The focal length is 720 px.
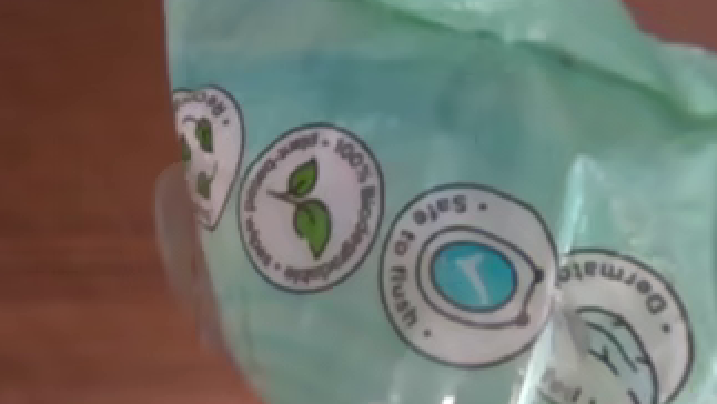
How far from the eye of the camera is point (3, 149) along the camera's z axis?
0.396 m

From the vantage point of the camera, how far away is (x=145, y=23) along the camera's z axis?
1.343ft

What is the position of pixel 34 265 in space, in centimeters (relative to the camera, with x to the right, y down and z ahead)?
(-17.3, 3.5, 39.5)

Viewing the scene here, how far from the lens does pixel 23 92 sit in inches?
15.69

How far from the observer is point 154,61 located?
1.343ft

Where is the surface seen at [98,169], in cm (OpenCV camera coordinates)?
(-14.0, -1.7, 40.2)

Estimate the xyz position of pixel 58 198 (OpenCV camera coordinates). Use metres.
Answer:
(-0.160, -0.001, 0.399)

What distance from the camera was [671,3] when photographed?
457 mm

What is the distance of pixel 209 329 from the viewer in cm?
40.9

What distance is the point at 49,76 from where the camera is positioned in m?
0.401

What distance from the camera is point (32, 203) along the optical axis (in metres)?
0.397

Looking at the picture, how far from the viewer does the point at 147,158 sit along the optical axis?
16.00 inches
